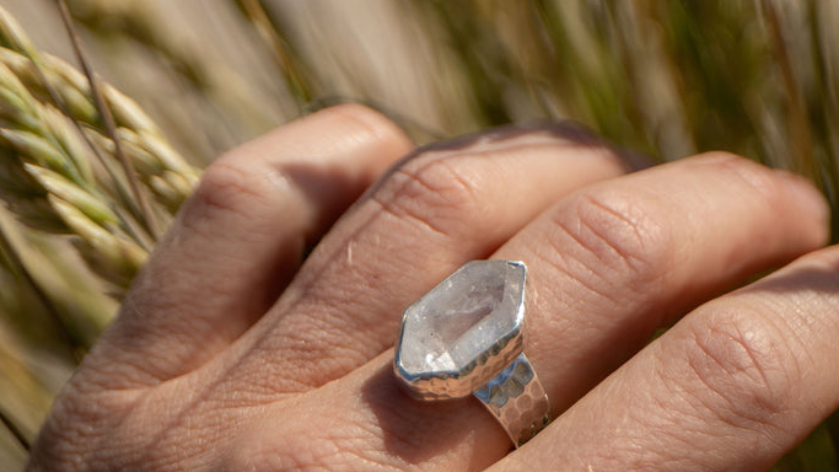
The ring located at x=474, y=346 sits 14.3 cm from the camera.
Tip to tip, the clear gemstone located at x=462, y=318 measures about 2.0 cm.
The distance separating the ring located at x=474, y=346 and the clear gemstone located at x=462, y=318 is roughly 0.6 cm.
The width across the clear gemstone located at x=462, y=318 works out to 1.0 cm.
